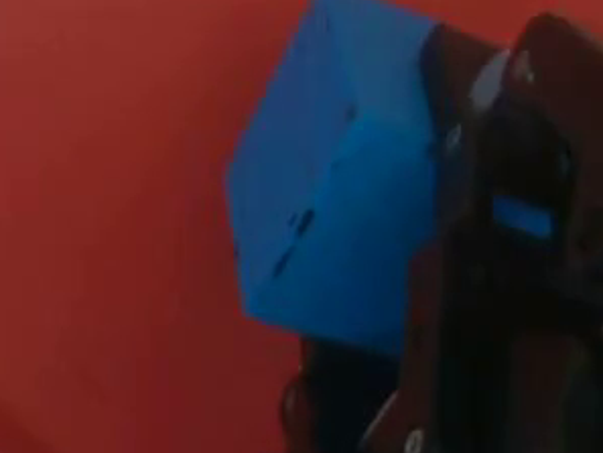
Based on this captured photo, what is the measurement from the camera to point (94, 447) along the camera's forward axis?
38.0cm

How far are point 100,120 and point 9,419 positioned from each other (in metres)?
0.104

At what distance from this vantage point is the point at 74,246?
347 millimetres

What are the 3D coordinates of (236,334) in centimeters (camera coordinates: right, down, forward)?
(-1.9, 3.2, 36.3)

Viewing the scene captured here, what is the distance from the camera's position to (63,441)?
0.379 metres

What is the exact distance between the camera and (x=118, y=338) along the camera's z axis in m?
0.362

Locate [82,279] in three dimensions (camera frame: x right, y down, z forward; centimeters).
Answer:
(-6.3, 1.5, 35.2)

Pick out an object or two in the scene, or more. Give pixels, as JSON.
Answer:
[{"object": "block", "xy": [325, 173]}]

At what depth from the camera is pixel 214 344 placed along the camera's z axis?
14.33 inches

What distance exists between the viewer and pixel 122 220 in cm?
34.4

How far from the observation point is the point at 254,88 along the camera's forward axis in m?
0.327

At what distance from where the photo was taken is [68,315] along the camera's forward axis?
0.358 m
